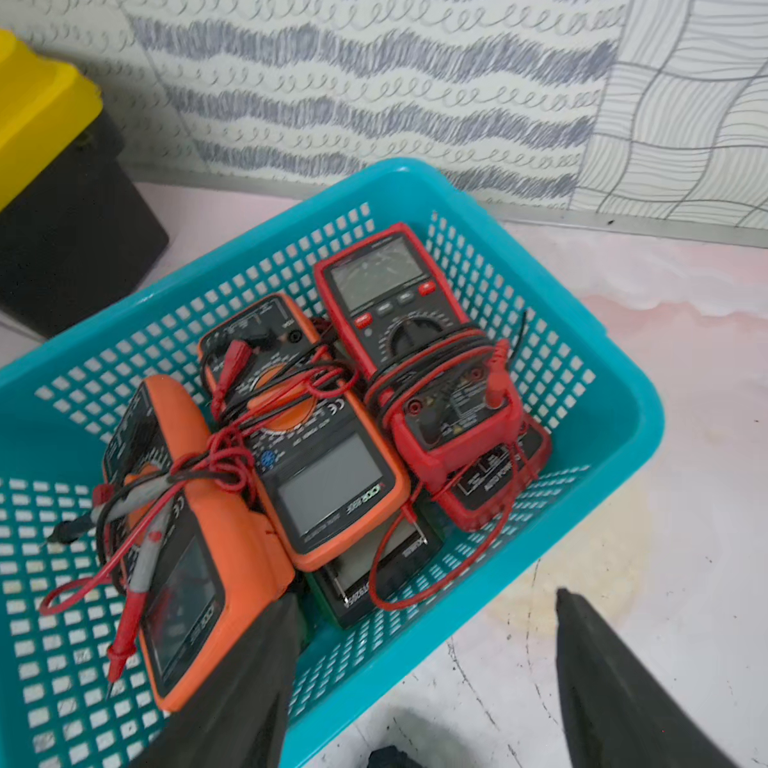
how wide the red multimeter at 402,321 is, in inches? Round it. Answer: 3 inches
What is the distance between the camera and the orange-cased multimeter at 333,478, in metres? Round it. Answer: 0.25 metres
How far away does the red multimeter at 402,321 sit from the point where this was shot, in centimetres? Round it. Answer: 28 centimetres
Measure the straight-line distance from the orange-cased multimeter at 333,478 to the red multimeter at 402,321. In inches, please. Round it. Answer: 4 inches
